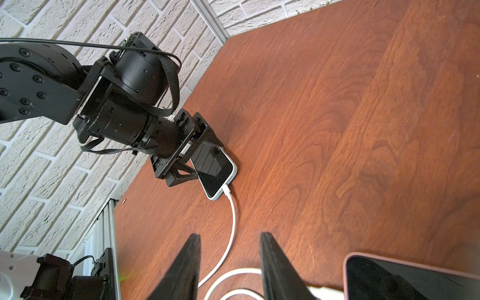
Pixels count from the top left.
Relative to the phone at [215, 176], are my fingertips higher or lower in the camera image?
lower
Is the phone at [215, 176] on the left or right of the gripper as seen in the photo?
left
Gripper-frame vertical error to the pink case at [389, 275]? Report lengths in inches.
down by 2.4 in
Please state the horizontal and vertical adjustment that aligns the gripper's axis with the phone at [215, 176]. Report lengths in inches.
left by 1.3 in, then down by 3.8 in
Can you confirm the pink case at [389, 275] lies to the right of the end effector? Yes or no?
yes
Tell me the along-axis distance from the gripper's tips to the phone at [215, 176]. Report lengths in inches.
7.6 in
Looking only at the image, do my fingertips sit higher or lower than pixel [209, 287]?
higher
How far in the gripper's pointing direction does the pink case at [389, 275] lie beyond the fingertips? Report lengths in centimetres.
1.8 cm
